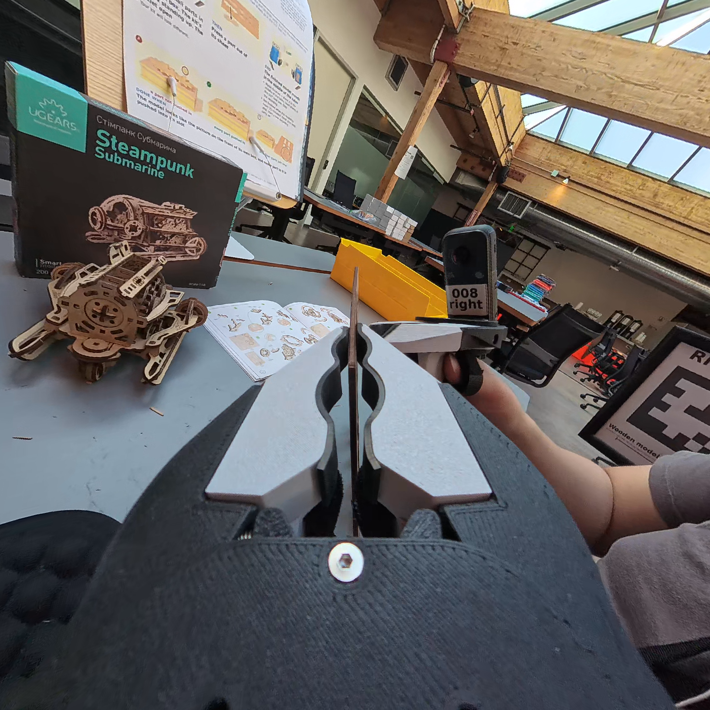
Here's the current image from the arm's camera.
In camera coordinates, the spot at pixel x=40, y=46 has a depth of 752 millimetres.
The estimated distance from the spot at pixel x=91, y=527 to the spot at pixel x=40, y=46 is 1242 millimetres.
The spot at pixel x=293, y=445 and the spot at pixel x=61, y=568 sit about 151 millimetres from each other.
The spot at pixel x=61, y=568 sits 135 millimetres from the camera.
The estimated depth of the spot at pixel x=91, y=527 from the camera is 152 millimetres.
